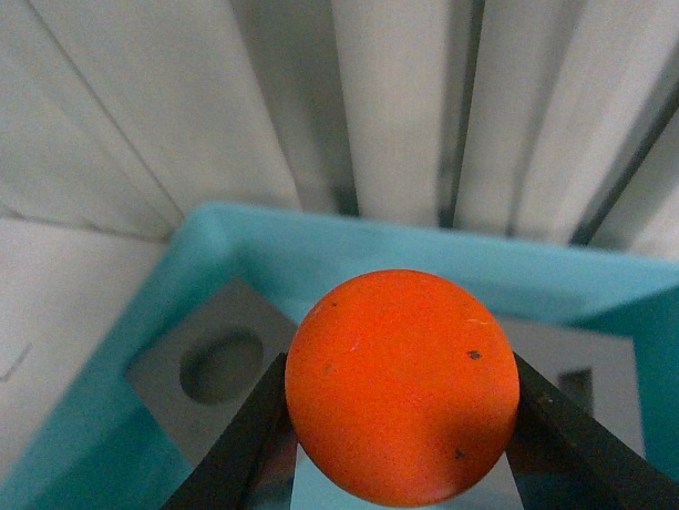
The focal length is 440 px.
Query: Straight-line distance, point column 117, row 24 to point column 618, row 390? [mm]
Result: Close to 322 mm.
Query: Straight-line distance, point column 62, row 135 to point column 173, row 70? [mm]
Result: Close to 133 mm.
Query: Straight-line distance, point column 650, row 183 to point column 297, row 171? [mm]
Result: Close to 210 mm.
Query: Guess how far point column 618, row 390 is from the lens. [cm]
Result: I'd estimate 21.1 cm.
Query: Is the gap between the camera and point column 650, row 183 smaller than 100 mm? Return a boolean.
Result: false
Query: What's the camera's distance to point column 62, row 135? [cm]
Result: About 32.9 cm from the camera.
